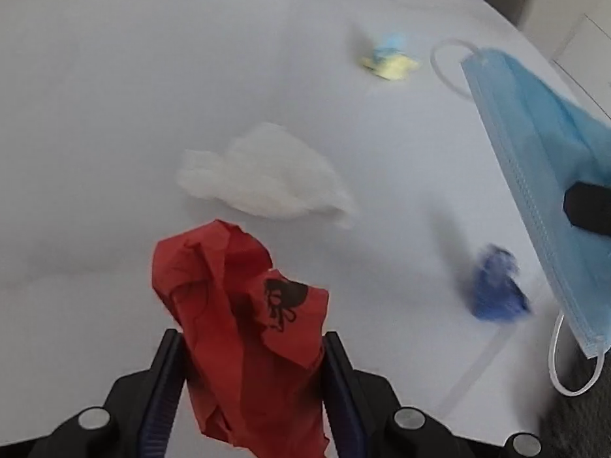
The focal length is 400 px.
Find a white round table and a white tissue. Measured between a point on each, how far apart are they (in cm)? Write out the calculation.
White round table: at (29, 190), depth: about 25.8 cm
White tissue: at (264, 181), depth: about 24.9 cm
Difference across the image: about 16.8 cm
Depth difference = 25.8 - 24.9 = 0.9 cm
Total distance = sqrt(difference across the image^2 + depth difference^2) = sqrt(16.8^2 + 0.9^2) = 16.8 cm
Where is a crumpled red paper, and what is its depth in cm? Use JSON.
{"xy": [250, 334], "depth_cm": 7.9}
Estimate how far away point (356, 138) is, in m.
0.308
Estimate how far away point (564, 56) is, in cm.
121.6
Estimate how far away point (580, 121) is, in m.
0.134
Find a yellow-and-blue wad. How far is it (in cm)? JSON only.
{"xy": [388, 60], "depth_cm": 33.4}
